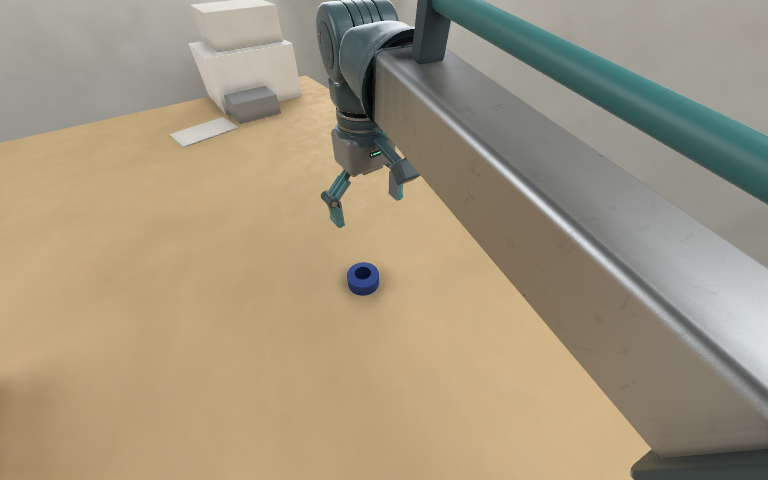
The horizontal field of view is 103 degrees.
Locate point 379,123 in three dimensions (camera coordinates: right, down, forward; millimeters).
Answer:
(-4, -101, 266)

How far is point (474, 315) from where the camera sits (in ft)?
2.06

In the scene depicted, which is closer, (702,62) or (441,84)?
(441,84)

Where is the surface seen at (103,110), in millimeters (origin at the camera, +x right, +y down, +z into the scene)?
(-1630, -752, 1783)

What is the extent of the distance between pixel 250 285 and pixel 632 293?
0.70 meters

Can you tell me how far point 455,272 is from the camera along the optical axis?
2.324 ft

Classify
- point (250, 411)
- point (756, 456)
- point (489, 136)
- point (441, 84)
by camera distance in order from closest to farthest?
point (756, 456)
point (489, 136)
point (441, 84)
point (250, 411)

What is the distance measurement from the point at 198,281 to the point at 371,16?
652 mm

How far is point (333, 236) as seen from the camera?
31.29 inches

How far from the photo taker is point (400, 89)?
0.22 metres

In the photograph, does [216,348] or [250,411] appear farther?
[216,348]

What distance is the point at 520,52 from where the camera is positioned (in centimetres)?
14.9

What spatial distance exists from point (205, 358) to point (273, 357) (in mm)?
126

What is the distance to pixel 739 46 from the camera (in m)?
0.92

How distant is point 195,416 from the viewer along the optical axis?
0.50 m

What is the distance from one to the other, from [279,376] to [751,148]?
605mm

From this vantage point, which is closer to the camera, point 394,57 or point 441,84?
point 441,84

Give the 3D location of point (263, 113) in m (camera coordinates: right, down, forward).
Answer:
(-0.508, -0.534, 1.295)

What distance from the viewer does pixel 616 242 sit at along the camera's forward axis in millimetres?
123

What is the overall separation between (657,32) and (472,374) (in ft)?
4.34

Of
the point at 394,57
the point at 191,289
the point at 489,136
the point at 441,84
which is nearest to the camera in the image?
the point at 489,136

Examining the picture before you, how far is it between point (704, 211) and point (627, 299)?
1515 mm

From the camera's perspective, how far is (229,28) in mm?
1204
